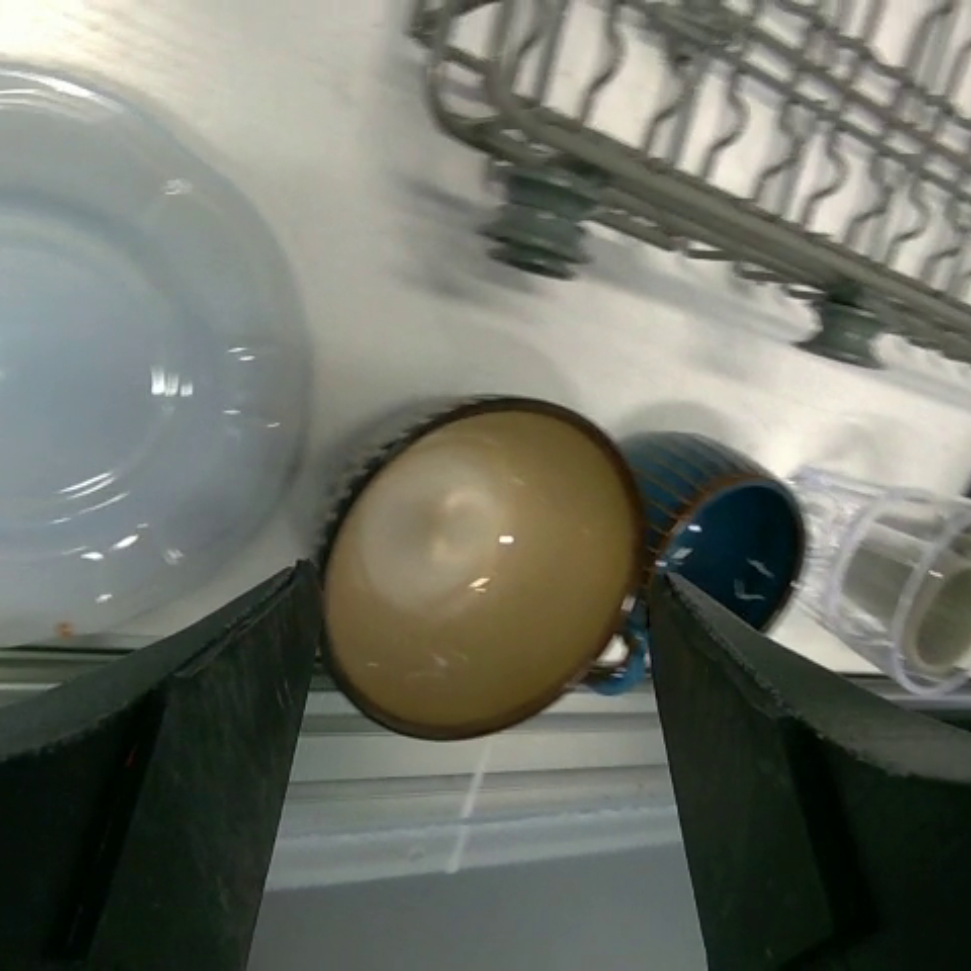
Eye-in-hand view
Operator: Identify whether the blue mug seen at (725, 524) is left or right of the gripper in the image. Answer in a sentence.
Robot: The side of the gripper that the blue mug seen at (725, 524) is on is the right.
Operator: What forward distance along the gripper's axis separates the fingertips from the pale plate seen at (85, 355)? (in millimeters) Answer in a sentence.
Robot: Depth-wise, along the approach, the pale plate seen at (85, 355) lies in front of the fingers by 82 mm.
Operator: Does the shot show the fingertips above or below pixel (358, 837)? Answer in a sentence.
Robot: In the shot, the fingertips are above pixel (358, 837).
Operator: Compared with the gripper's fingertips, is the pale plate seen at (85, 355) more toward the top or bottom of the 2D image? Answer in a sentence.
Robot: The pale plate seen at (85, 355) is closer to the top edge than the gripper's fingertips.
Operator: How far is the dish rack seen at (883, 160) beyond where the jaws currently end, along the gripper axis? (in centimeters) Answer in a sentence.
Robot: The forward offset of the dish rack seen at (883, 160) from the gripper's fingertips along the approach axis is 24.4 cm.
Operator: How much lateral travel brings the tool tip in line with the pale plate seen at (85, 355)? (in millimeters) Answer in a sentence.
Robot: For the fingers to line up with the pale plate seen at (85, 355), the hand should shift 112 mm to the left.
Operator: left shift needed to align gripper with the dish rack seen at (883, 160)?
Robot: no
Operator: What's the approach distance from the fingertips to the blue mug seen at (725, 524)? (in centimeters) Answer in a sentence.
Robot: Only counting the approach direction, the blue mug seen at (725, 524) is forward of the fingertip plane by 12.5 cm.
